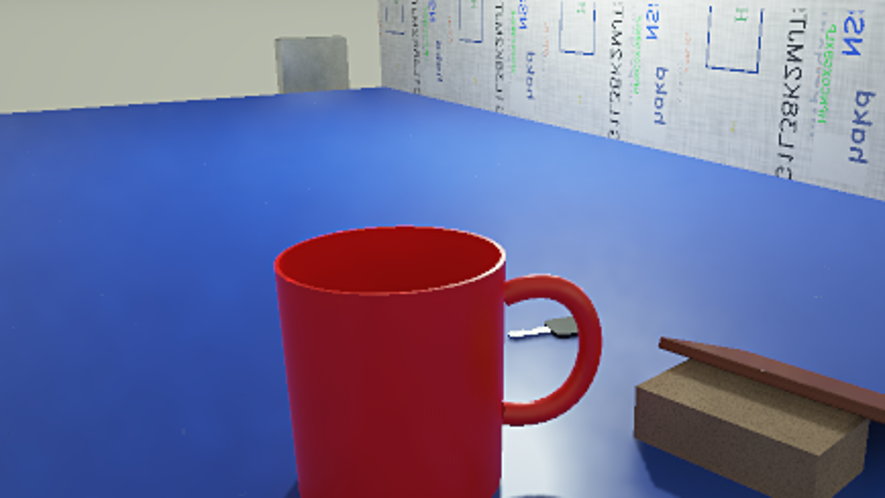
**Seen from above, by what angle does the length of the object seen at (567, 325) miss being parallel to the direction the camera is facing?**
74°

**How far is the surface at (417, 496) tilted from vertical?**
1°

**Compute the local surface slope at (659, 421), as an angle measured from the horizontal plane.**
90°

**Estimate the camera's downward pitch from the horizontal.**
17°

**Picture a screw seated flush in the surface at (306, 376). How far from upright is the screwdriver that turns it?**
88°

